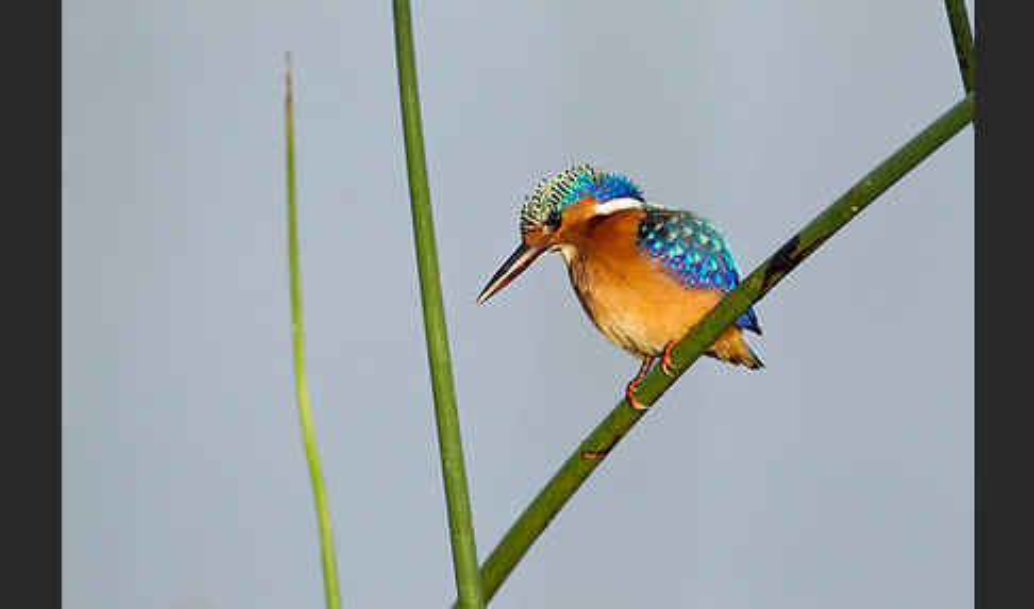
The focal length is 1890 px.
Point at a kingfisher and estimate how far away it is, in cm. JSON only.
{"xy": [630, 267], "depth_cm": 60.2}
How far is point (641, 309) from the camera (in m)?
0.593
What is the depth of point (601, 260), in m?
0.604
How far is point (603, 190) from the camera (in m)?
0.603
